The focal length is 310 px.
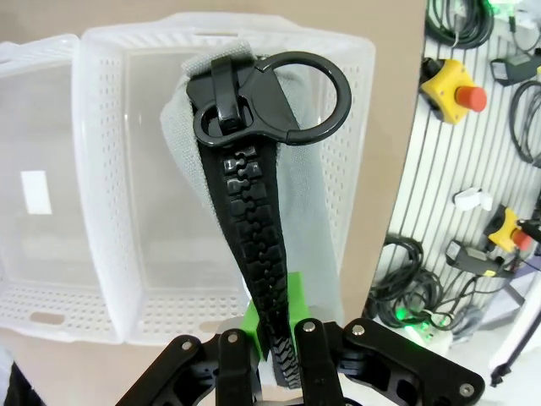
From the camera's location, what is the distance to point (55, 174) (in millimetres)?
261

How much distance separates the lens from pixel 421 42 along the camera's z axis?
26.8 centimetres

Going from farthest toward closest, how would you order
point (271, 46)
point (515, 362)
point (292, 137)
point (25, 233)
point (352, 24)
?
point (515, 362) → point (25, 233) → point (352, 24) → point (271, 46) → point (292, 137)

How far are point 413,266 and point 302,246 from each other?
0.467m

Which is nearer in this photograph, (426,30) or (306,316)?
(306,316)

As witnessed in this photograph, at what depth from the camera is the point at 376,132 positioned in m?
0.302

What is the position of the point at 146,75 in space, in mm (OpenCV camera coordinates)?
(-113, -119, 243)

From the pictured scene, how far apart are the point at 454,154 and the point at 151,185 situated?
0.489m

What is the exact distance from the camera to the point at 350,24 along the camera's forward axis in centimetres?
25.3

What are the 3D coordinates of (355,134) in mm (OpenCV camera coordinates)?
(65, -57, 230)

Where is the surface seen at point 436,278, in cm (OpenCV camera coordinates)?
(33.9, 14.6, 56.0)

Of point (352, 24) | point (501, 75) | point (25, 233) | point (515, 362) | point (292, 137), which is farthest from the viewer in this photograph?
point (515, 362)

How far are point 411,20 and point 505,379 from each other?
123.1 centimetres

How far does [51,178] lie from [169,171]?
0.133m

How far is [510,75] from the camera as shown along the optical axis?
1.264ft

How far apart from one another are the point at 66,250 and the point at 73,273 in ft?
0.106

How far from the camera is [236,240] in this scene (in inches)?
4.32

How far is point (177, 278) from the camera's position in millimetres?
334

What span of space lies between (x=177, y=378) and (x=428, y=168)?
0.511 meters

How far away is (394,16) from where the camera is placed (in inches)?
9.95

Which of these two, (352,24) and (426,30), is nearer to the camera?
(352,24)

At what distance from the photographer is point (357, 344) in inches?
3.63
